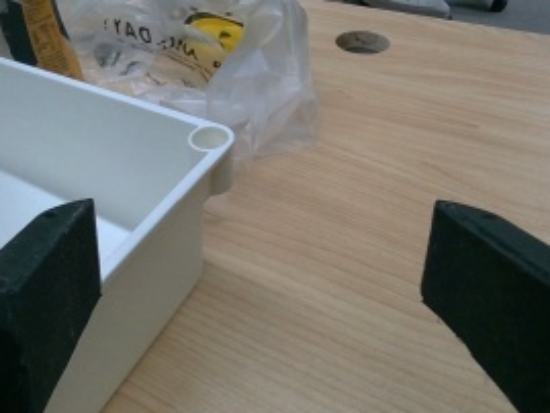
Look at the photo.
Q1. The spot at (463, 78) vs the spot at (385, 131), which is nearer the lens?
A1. The spot at (385, 131)

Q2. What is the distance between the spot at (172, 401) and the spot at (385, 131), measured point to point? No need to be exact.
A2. 229 millimetres

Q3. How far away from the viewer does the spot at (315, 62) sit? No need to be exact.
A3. 395 millimetres

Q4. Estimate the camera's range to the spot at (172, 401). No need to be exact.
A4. 185 millimetres

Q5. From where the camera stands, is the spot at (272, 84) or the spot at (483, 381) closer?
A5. The spot at (483, 381)

